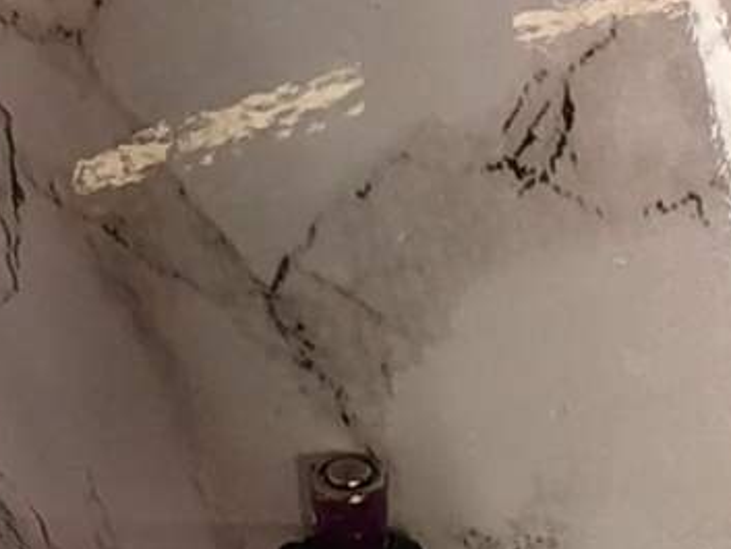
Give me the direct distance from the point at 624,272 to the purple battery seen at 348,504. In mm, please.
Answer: 46 mm
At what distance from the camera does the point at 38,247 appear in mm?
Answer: 89 mm
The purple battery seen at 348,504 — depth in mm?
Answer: 89 mm
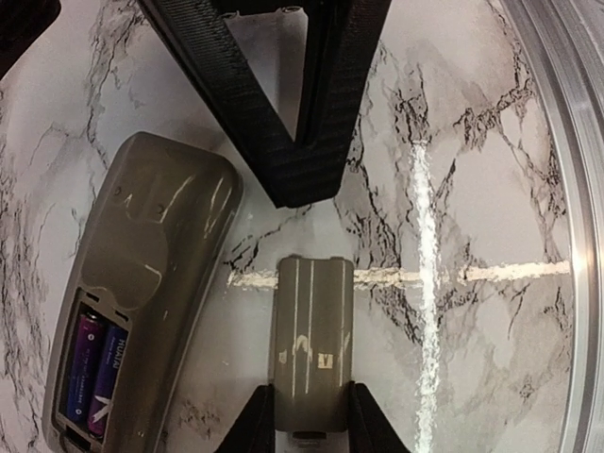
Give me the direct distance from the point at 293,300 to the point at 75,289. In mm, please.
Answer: 70 mm
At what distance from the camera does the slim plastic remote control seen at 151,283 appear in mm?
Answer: 83 mm
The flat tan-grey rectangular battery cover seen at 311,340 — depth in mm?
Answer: 92 mm
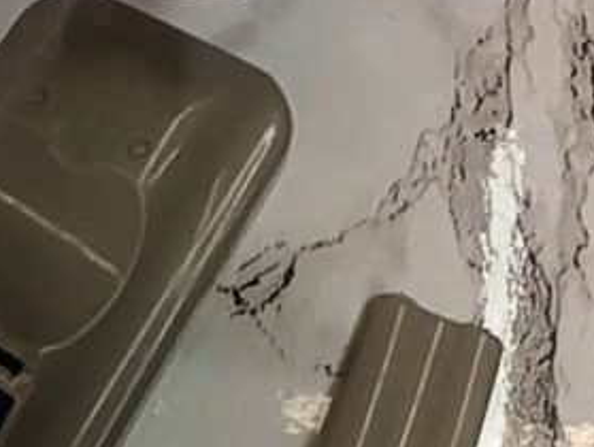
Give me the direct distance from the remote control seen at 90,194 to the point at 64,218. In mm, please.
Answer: 5 mm
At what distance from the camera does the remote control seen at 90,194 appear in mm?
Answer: 95 mm
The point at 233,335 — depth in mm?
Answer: 113 mm
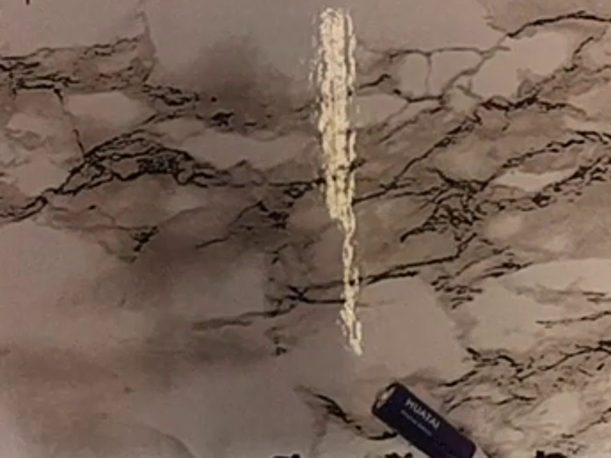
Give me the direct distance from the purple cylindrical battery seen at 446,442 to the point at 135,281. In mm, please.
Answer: 87 mm
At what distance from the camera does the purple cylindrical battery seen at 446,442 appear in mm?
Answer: 138 mm
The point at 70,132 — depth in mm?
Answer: 151 mm
